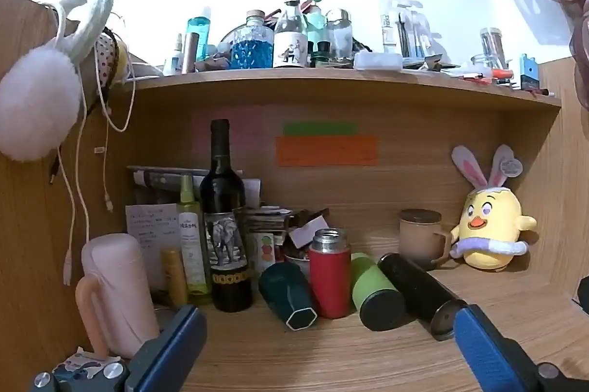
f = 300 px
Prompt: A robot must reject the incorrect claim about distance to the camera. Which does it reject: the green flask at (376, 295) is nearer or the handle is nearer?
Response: the green flask is nearer

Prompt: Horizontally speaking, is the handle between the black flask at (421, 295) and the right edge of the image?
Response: no

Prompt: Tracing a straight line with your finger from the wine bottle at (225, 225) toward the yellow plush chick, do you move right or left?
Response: right

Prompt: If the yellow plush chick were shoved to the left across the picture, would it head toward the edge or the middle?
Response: the middle

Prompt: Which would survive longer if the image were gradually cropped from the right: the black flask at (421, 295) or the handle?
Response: the handle

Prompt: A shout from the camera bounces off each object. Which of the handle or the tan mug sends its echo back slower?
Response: the tan mug

